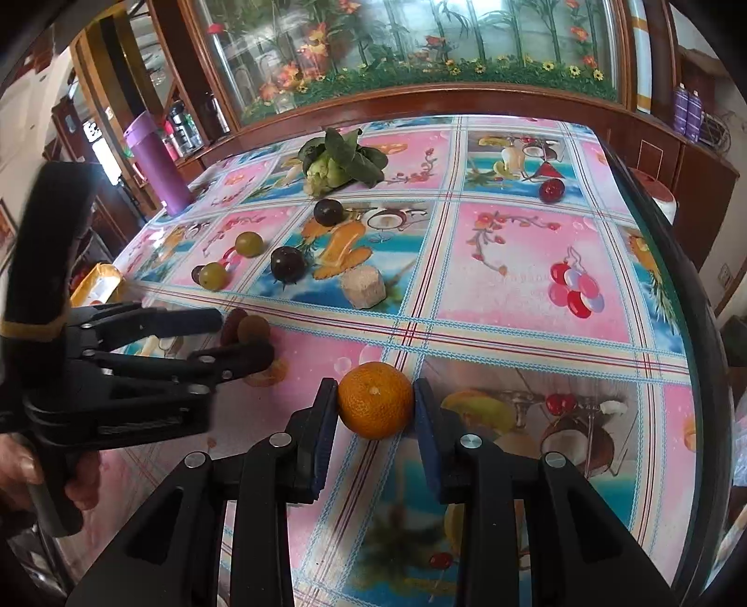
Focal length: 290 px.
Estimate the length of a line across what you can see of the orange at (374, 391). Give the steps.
Actual size ~ 3.2 cm
Endpoints: (373, 361), (377, 439)
Size in the image = sqrt((377 - 373)**2 + (439 - 361)**2) = 78 px
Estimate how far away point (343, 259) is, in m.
0.211
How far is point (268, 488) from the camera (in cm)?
5.7
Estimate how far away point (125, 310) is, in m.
0.139
